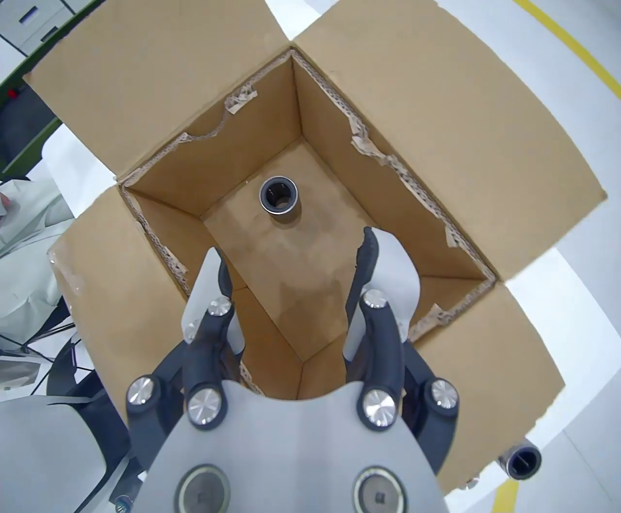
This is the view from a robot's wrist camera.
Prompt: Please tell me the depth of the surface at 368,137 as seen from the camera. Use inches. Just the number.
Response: 8.7

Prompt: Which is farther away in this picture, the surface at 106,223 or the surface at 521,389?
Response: surface at 106,223

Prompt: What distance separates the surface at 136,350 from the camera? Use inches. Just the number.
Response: 8.3

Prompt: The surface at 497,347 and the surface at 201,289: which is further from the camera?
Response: surface at 497,347

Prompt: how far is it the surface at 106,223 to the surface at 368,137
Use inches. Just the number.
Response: 10.7

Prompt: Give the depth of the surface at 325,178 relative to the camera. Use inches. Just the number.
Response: 14.4

